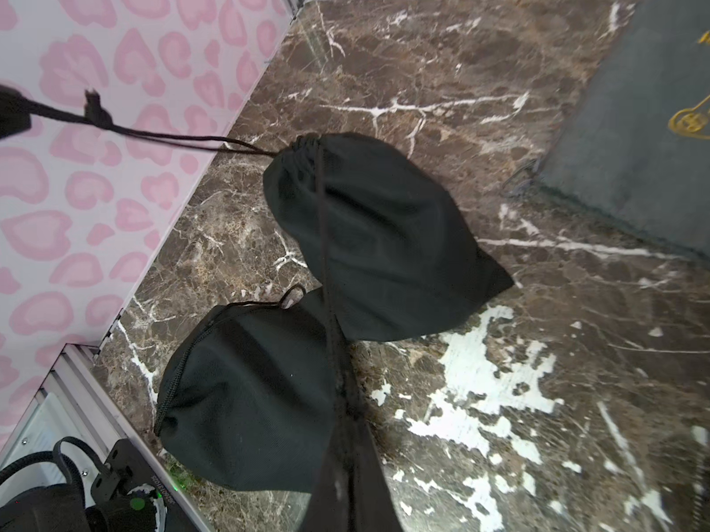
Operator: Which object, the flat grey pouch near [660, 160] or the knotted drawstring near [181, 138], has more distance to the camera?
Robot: The knotted drawstring
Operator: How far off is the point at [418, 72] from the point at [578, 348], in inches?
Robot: 14.3 inches
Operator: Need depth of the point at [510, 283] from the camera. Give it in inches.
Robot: 11.0 inches
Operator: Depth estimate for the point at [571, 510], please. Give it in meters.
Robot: 0.229 meters
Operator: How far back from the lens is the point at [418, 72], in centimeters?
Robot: 41.2 centimeters
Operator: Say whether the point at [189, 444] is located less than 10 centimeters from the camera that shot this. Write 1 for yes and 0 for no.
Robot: 0
